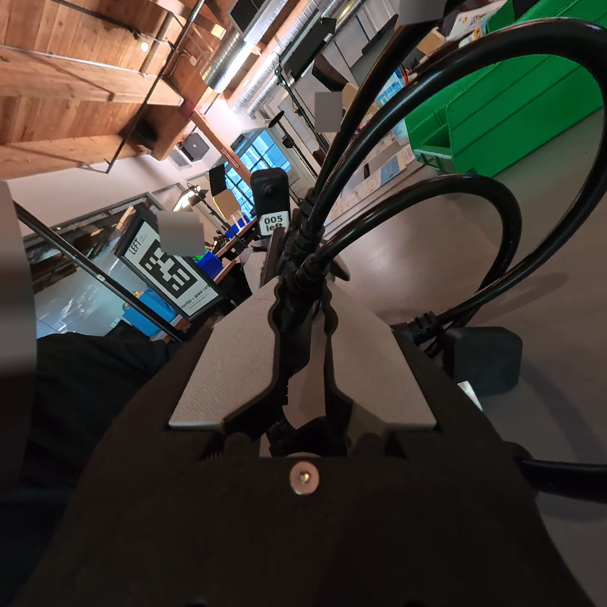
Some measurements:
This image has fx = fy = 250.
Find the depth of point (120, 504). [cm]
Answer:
Around 4.9 cm.
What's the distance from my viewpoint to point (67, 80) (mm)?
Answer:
It's roughly 2718 mm from the lens.
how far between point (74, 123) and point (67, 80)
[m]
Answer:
1.053 m
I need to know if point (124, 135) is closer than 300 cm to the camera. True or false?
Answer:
false
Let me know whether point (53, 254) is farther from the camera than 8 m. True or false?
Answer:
false
